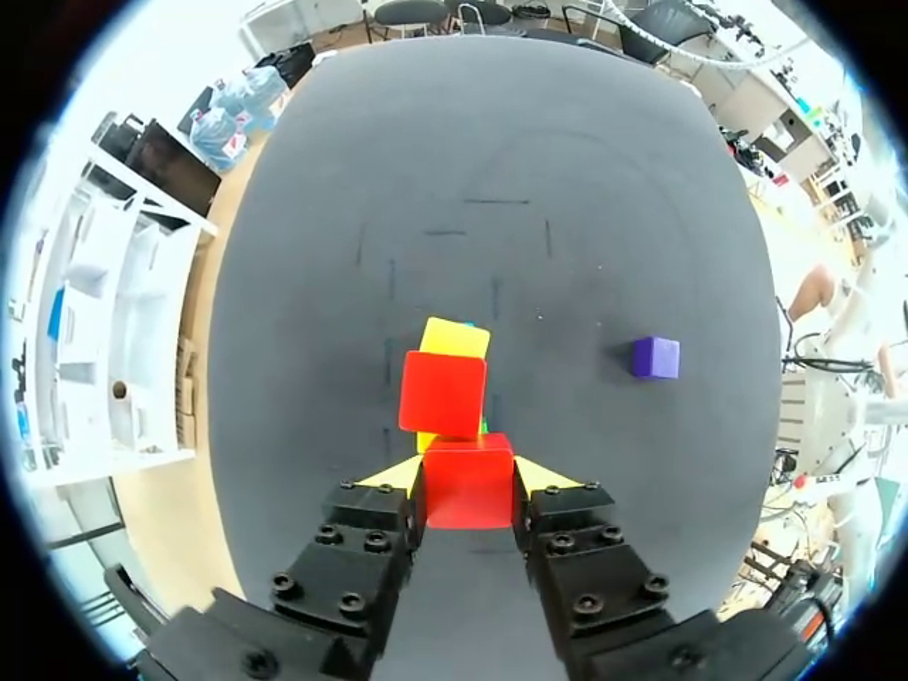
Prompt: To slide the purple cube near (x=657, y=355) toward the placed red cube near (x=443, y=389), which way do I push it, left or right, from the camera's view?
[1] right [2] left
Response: [2]

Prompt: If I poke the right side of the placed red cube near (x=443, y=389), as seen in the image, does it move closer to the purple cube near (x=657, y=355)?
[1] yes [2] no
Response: [2]

